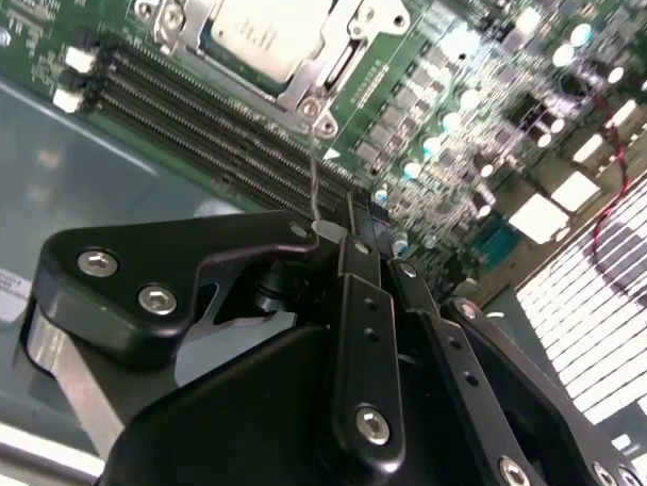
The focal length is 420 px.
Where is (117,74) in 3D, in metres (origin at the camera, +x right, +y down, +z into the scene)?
(-0.094, -0.077, 0.192)

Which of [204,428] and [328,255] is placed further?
[328,255]

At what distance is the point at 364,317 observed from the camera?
0.090 meters

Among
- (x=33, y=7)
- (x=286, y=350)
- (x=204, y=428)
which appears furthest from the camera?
(x=33, y=7)

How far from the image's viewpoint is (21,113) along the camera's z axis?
197 mm

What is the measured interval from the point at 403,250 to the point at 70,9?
0.643 ft

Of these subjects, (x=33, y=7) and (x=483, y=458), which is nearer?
(x=483, y=458)

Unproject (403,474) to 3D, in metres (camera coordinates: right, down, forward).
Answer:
(0.013, 0.037, 0.066)

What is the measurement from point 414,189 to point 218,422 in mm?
178

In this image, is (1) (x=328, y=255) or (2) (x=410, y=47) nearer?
(1) (x=328, y=255)

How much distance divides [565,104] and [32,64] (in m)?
0.249

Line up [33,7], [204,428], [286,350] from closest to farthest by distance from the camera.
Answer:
[204,428]
[286,350]
[33,7]

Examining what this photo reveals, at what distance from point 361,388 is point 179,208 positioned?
0.162m

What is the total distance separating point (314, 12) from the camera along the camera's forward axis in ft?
0.566

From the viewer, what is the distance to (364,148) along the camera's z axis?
0.202 meters

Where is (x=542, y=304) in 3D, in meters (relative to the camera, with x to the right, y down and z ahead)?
(0.098, 0.028, 0.187)

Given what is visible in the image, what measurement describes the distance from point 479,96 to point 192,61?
13.2 centimetres

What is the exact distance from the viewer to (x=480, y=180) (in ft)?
0.707

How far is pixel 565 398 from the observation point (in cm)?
9.8

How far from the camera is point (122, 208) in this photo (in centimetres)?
20.5

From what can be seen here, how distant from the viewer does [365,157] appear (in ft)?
0.670

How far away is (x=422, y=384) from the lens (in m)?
0.089

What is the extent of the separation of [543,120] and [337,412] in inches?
7.10
